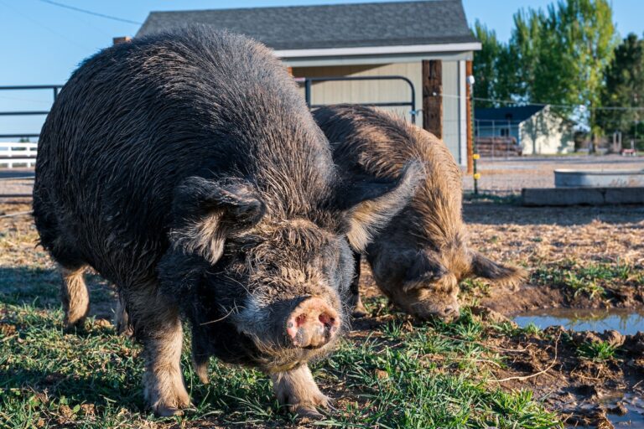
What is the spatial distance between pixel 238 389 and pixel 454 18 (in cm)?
2178

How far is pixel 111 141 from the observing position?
3.43 meters

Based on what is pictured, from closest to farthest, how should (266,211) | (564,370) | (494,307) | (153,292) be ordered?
(266,211), (153,292), (564,370), (494,307)

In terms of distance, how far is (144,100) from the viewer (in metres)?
3.40

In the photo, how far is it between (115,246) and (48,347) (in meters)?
1.33

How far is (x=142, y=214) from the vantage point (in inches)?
124

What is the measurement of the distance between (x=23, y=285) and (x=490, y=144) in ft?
118

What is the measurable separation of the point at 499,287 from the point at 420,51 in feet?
48.8

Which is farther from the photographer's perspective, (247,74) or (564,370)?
(564,370)

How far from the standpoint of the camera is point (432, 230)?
4863 millimetres

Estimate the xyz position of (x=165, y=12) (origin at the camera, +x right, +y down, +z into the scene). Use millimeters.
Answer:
(-5988, -7721, 26359)

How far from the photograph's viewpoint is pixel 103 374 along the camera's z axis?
12.3 ft

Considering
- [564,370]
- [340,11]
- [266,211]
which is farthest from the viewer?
[340,11]

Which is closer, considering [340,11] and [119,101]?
[119,101]

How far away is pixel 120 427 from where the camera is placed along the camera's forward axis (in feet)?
10.1

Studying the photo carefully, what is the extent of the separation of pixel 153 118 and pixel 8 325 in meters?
2.28

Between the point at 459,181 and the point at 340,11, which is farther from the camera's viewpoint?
the point at 340,11

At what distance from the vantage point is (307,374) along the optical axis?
11.1ft

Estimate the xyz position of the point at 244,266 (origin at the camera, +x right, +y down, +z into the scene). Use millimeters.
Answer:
(-306, 207, 2717)

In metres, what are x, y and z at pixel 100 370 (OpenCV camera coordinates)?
(-1.22, 0.86, 3.80)

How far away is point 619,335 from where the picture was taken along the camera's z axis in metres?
4.26

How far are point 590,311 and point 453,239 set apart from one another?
1.36 metres

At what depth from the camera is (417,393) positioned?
3.38m
